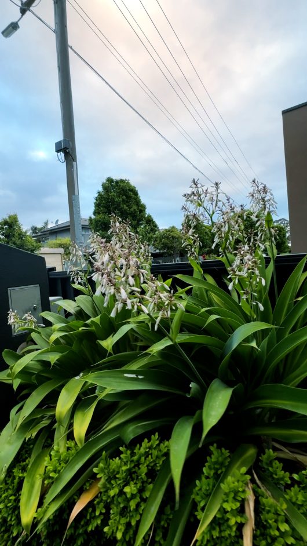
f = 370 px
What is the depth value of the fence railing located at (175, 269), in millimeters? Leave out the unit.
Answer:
2670
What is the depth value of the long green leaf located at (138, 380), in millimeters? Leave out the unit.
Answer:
1795
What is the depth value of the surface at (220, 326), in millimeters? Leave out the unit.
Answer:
1926
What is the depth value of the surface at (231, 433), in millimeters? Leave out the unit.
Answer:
1812
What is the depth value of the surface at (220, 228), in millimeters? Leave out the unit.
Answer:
1993
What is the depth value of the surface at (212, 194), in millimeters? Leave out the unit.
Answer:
1977
